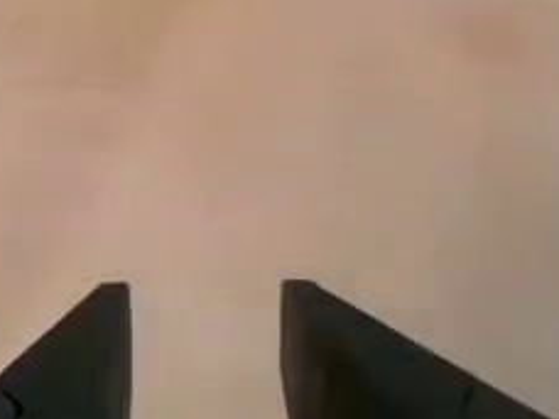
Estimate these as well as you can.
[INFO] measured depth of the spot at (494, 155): 24.4 cm.
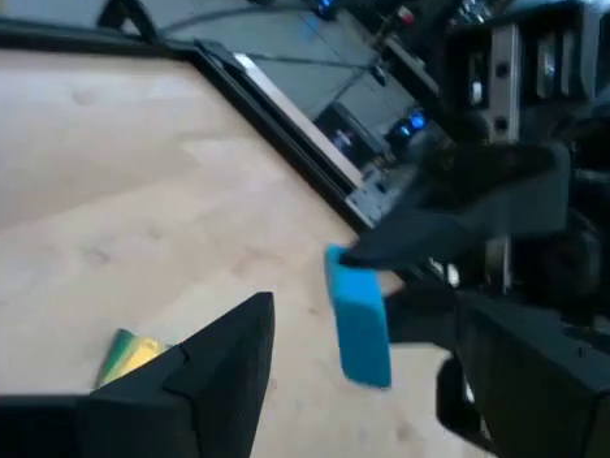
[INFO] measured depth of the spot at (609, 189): 15.3 cm.
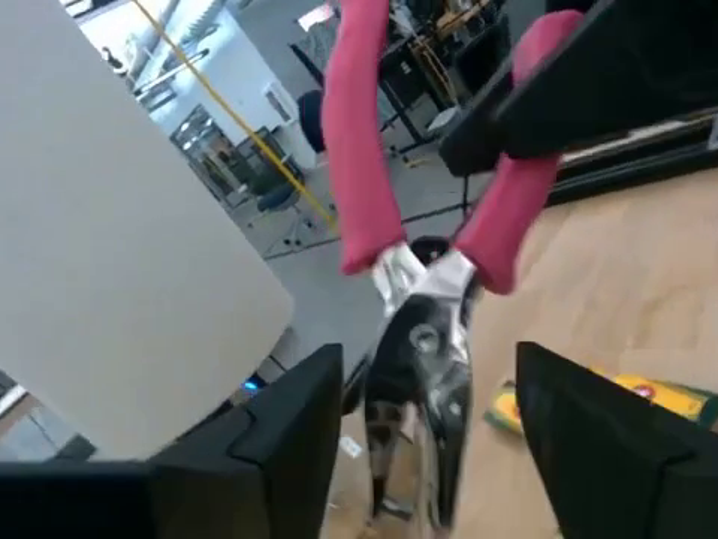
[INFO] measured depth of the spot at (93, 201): 24.6 cm.
